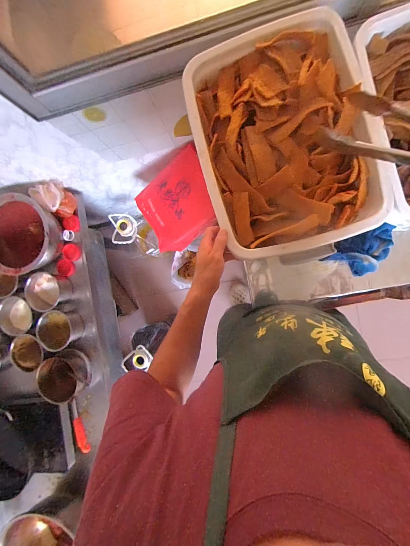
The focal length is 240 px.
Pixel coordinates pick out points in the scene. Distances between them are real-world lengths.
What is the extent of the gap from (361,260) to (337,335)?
342 mm

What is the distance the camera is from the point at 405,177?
0.488 meters

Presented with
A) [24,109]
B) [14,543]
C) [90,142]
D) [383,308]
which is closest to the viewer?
[24,109]

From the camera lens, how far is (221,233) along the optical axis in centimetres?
46.7

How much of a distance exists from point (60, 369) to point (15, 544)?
0.681 meters

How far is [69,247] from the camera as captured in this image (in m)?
0.992

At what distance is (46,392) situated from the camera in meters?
0.958

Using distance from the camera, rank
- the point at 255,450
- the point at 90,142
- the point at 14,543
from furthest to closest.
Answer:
the point at 14,543 → the point at 90,142 → the point at 255,450

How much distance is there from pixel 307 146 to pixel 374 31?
0.925 ft

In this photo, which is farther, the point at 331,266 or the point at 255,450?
the point at 331,266

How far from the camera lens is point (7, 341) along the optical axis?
99.5cm

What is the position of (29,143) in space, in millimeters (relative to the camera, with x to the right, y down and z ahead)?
(-502, -370, 692)

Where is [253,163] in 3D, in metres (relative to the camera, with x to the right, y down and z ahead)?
(0.093, -0.208, 0.461)

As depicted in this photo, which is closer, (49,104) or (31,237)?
(49,104)

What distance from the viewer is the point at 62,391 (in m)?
0.964

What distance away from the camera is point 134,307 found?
151.6cm

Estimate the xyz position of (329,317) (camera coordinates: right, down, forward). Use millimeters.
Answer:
(247, 89, 483)

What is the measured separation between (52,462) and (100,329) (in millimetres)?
564

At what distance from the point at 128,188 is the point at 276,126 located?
792mm

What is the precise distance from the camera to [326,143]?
43.6 centimetres

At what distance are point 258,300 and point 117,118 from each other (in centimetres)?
62.8

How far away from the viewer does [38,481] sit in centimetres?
101.7

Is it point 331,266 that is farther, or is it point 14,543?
point 14,543
